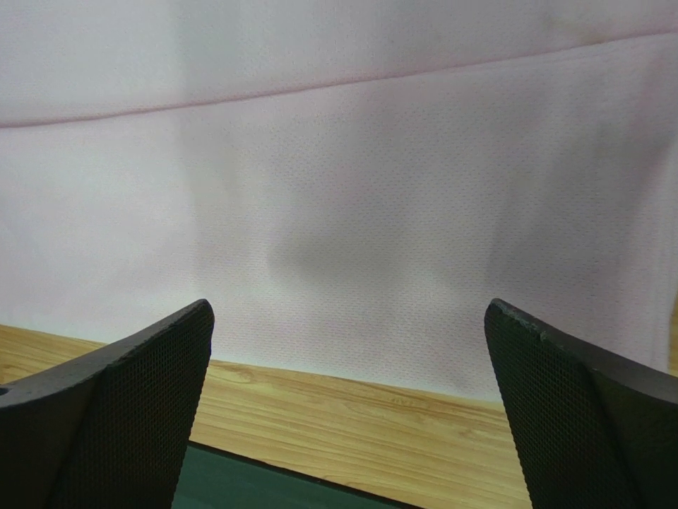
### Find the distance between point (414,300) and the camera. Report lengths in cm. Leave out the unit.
17.0

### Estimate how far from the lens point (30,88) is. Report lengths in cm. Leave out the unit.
18.8

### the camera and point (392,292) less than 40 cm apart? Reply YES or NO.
YES

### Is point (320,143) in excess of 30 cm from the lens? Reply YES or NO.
NO

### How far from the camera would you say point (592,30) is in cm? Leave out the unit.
11.9

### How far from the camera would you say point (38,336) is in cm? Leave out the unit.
25.7

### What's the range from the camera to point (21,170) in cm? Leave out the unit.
20.9

